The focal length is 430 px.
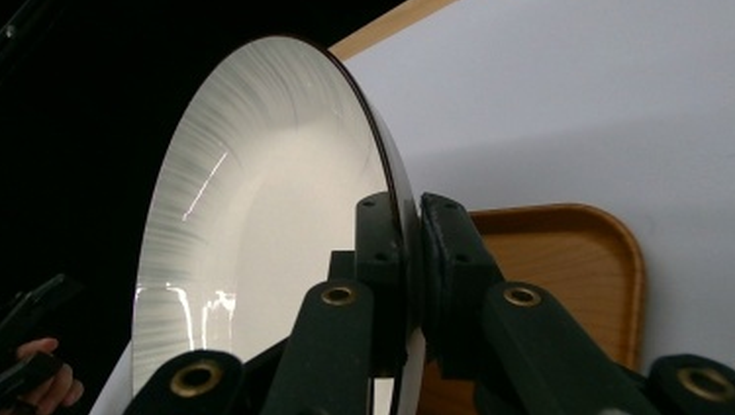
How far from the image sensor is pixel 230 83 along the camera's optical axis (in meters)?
0.18

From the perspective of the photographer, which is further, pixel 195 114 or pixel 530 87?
pixel 530 87

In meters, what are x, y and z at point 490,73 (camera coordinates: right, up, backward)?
(0.084, 0.092, -0.291)

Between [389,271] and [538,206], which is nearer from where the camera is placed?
[389,271]

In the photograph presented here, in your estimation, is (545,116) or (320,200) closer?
(320,200)

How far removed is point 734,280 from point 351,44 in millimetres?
503

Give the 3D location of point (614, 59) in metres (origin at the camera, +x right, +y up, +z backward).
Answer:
(0.129, 0.078, -0.222)

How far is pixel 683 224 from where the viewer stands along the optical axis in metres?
0.16

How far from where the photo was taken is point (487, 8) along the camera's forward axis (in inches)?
13.20

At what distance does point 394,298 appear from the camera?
0.08 metres

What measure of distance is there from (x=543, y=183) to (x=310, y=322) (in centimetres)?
18.3

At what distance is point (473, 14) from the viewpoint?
0.35m

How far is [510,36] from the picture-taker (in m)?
0.30

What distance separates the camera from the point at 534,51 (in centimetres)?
27.1

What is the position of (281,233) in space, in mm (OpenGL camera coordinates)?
(-34, -11, -170)

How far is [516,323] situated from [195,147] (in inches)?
6.92

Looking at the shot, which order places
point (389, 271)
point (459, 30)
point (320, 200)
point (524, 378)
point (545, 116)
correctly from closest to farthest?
point (524, 378) → point (389, 271) → point (320, 200) → point (545, 116) → point (459, 30)

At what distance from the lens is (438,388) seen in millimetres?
195

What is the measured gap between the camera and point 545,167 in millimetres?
219

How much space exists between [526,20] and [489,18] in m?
0.04

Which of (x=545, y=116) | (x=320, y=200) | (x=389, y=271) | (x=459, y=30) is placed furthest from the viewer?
(x=459, y=30)

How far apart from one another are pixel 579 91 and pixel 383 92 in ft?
0.63

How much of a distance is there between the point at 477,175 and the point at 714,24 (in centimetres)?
12.8
